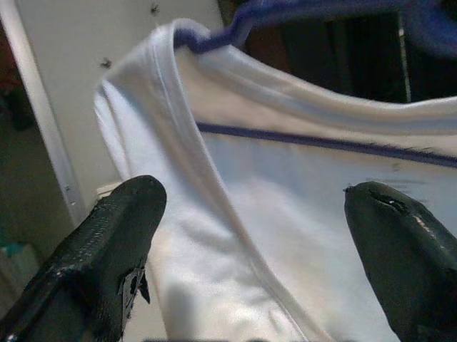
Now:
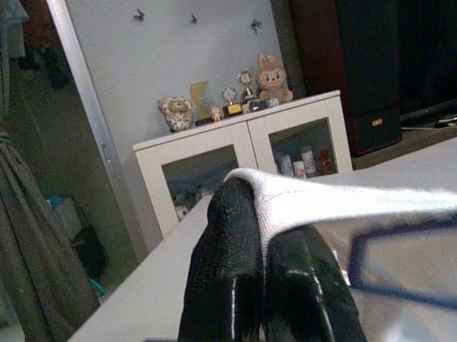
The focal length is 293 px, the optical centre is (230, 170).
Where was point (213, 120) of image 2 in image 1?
hidden
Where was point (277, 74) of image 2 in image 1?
hidden
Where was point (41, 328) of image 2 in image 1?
out of view
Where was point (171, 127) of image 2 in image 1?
hidden
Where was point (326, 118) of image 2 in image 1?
hidden
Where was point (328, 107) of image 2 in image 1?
hidden
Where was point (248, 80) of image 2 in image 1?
hidden
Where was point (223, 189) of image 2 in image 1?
on the gripper
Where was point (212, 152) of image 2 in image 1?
hidden
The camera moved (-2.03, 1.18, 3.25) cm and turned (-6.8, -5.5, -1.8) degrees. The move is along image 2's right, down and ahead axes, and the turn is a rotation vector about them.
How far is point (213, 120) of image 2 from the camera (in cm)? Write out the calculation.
In image 1: hidden, so can't triangulate
Estimated depth ≈ 118.9 cm
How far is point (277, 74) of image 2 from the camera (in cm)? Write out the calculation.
In image 1: hidden, so can't triangulate
Estimated depth ≈ 126.2 cm
